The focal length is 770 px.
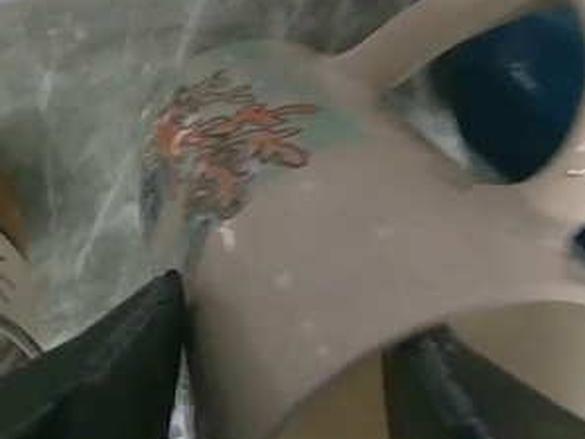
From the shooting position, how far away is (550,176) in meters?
0.130

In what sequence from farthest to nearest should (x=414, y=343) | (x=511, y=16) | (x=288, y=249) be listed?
(x=511, y=16)
(x=288, y=249)
(x=414, y=343)

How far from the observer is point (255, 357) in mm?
127

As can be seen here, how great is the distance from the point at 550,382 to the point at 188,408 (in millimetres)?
74

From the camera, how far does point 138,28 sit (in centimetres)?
21.7

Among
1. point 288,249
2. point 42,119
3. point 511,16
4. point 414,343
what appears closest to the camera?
point 414,343

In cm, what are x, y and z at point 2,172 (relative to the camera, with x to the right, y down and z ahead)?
(-8.4, -1.4, 22.5)

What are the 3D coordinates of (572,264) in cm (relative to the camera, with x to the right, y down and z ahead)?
(4.6, 0.8, 12.7)

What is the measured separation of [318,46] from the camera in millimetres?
238

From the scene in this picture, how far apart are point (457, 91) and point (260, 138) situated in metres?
0.086

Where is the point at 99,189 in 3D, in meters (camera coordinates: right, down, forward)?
(-0.060, -0.009, 0.240)

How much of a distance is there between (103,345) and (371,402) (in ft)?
0.287

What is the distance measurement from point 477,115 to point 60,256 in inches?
5.40

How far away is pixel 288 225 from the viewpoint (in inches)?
5.60

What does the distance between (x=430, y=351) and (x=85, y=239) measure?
165 mm

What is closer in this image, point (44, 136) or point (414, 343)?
point (414, 343)

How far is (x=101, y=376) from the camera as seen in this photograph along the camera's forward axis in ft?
0.316

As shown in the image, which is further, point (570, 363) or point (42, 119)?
point (42, 119)

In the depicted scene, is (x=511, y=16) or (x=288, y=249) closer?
(x=288, y=249)

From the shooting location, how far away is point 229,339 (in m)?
0.134

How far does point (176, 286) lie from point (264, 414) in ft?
0.116

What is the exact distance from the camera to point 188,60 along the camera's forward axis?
0.226 metres

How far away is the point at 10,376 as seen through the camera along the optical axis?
3.80 inches
